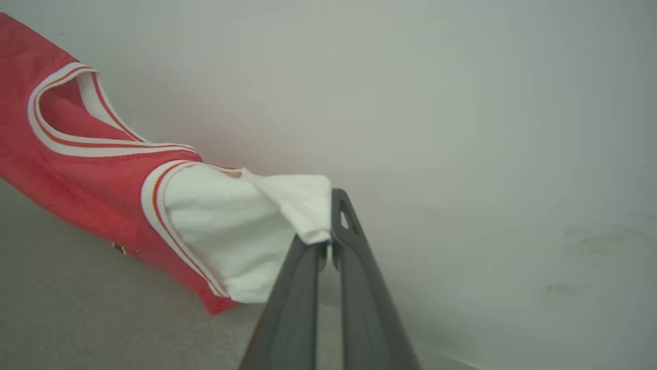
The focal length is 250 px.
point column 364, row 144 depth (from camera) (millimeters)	315
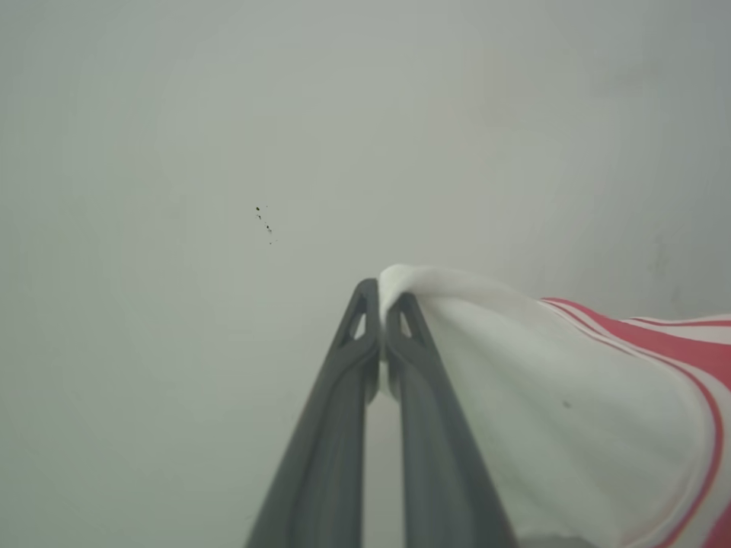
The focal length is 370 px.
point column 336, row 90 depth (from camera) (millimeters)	482
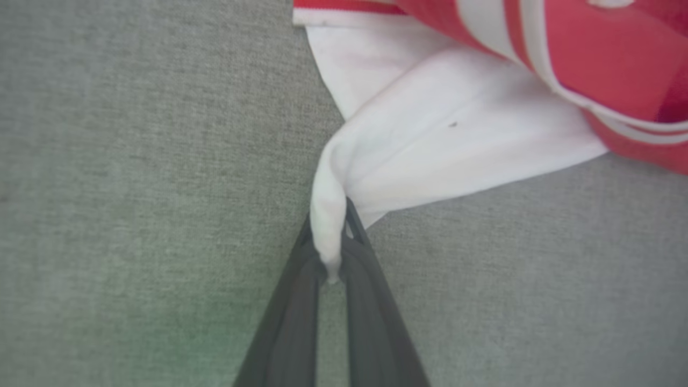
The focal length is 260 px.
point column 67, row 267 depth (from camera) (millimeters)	84
